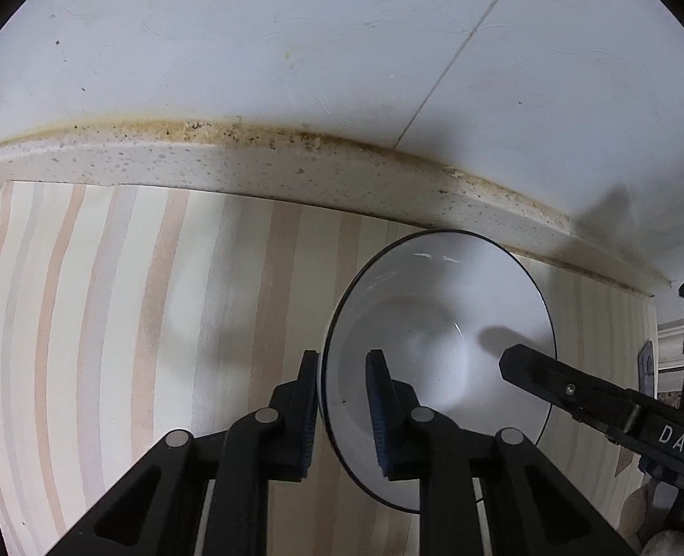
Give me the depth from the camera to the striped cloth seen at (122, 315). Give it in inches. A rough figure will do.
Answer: 5 inches
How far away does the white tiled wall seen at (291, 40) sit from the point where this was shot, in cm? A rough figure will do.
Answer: 10 centimeters
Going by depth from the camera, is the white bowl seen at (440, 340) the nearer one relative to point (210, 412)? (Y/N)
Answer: N
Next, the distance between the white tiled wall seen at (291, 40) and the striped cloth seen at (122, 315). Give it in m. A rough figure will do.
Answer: 0.16 meters
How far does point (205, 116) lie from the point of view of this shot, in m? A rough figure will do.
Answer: 0.13 meters
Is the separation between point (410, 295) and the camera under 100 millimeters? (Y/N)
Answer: N
